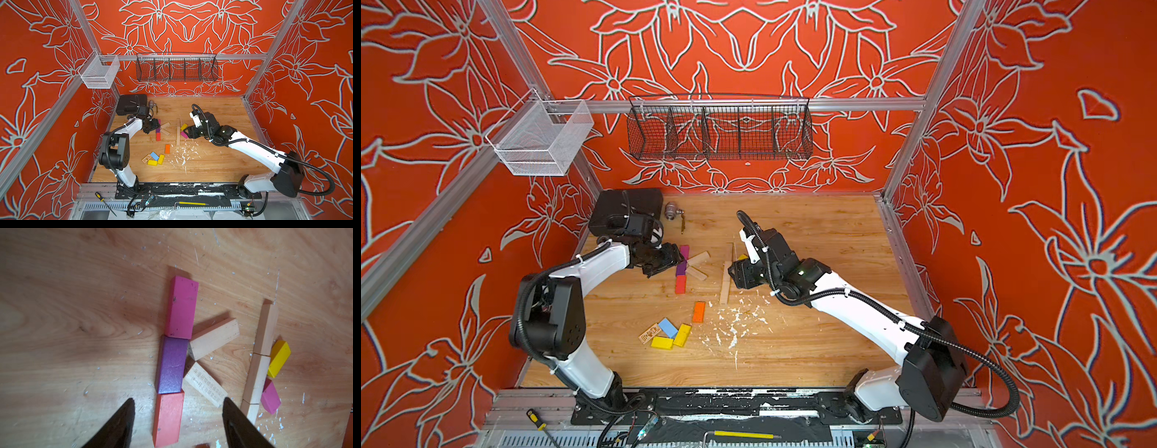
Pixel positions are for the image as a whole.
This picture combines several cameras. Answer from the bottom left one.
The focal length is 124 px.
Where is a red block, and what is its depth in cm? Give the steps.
Location: (168, 418)
Edges: (154, 416), (181, 420)
Span in the image = √((181 − 154)² + (420 − 416)²) = 27 px
True span ≈ 3.2 cm
Distance = focal length × true span ÷ span in the image = 124 × 3.2 ÷ 27 = 14.7 cm
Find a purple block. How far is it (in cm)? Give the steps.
Location: (172, 365)
Edges: (167, 393), (175, 338)
Span in the image = √((175 − 167)² + (393 − 338)²) = 56 px
True span ≈ 6.0 cm
Distance = focal length × true span ÷ span in the image = 124 × 6.0 ÷ 56 = 13.3 cm
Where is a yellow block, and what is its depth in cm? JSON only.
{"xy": [278, 359], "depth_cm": 21.5}
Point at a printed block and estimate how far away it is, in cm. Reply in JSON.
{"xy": [204, 383], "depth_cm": 15.6}
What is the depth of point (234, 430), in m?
0.07
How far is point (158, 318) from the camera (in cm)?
13.9
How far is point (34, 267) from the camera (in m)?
0.10
